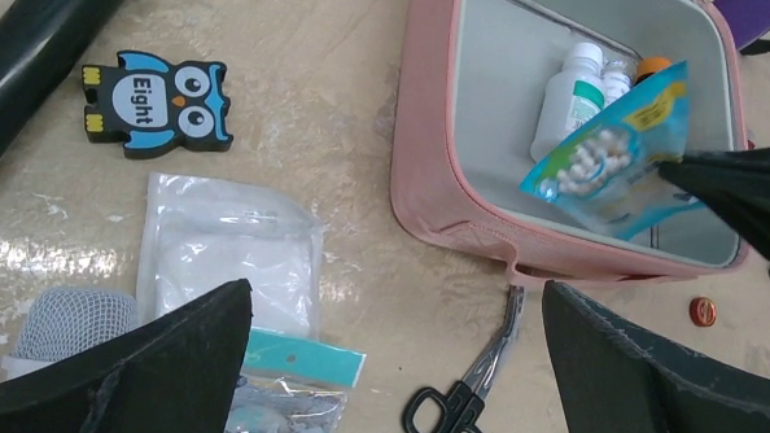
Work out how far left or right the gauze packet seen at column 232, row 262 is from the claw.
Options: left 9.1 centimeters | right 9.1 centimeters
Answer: left 9.1 centimeters
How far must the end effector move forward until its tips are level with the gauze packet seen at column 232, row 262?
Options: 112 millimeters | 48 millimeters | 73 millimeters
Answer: 73 millimeters
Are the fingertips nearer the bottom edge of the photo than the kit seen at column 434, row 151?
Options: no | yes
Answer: yes
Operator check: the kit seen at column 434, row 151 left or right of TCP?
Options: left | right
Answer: right
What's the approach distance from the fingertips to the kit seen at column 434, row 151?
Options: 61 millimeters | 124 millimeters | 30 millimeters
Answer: 124 millimeters
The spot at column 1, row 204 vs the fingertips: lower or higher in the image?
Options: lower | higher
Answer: higher
